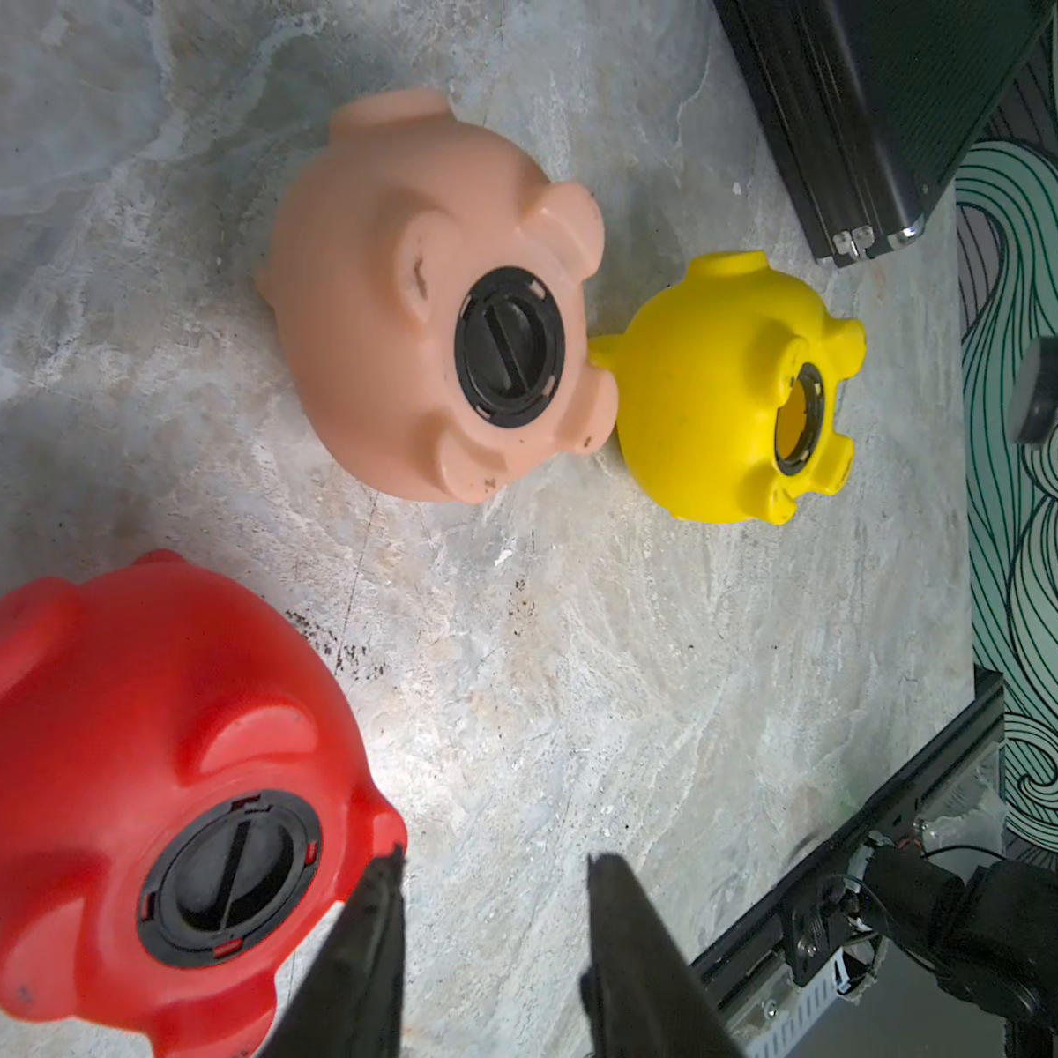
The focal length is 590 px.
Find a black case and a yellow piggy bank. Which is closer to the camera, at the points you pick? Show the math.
Black case: at (878, 82), depth ~ 34.6 cm
Yellow piggy bank: at (731, 358), depth ~ 25.1 cm
Comparison: 25.1 < 34.6
Closer to the camera: yellow piggy bank
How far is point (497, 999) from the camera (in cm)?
30.8
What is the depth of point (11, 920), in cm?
11.6
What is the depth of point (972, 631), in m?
0.666
